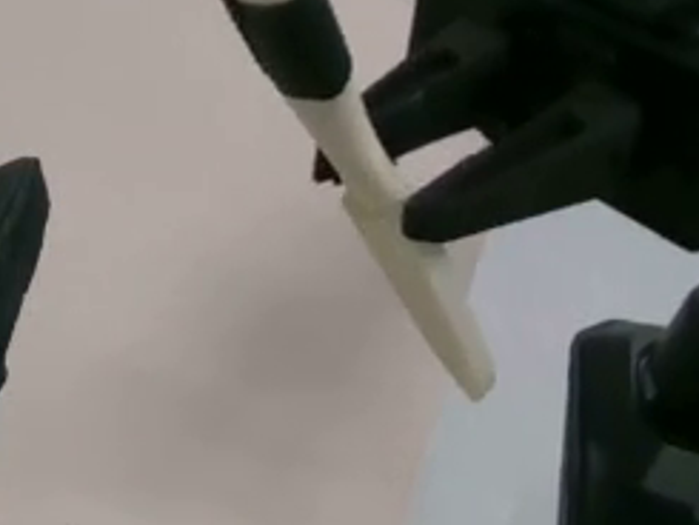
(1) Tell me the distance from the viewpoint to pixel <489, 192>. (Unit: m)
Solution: 0.241 m.
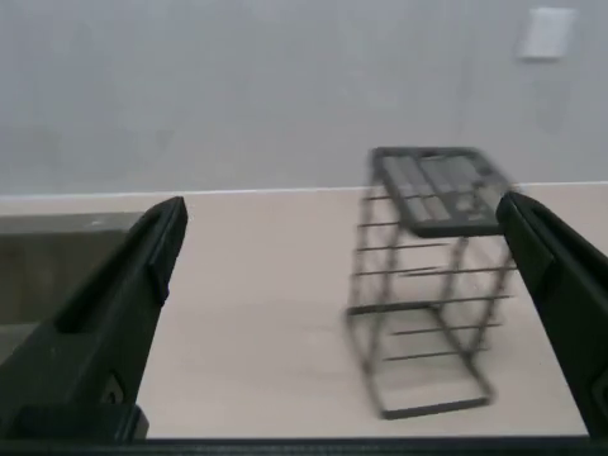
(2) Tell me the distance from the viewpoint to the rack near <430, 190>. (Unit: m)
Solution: 0.325 m.
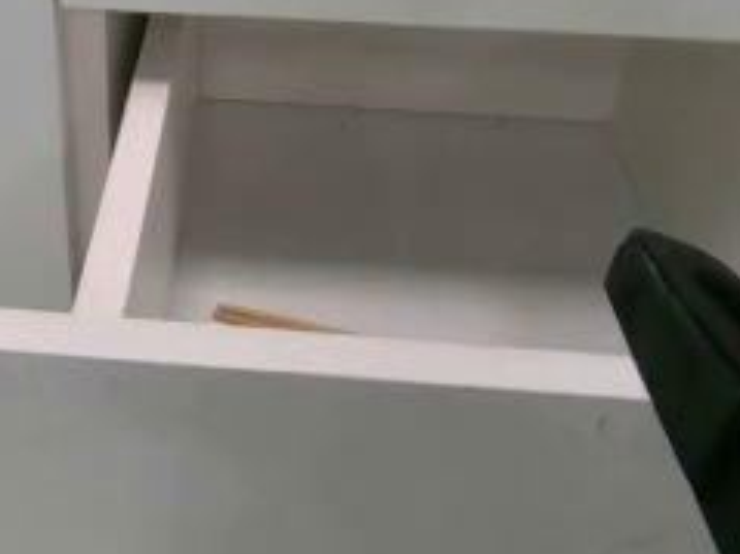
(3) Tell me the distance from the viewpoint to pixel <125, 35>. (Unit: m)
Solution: 0.452 m.
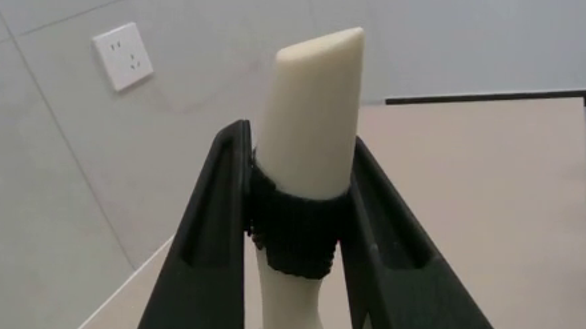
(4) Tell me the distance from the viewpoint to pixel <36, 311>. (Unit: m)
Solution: 0.551 m.
